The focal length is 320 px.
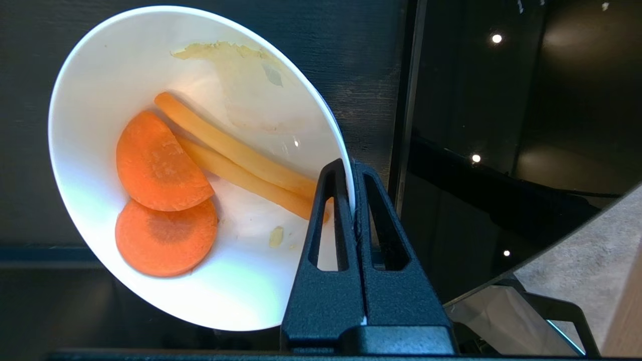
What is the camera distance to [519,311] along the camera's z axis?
0.460 m

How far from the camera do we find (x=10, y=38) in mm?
164

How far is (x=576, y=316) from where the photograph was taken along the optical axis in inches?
19.83

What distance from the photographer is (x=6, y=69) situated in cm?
16.9

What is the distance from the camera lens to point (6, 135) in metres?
0.179

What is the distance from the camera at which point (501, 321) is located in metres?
0.452

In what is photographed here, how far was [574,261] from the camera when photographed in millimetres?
742

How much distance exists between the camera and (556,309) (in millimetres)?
495

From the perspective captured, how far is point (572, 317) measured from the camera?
50.1cm
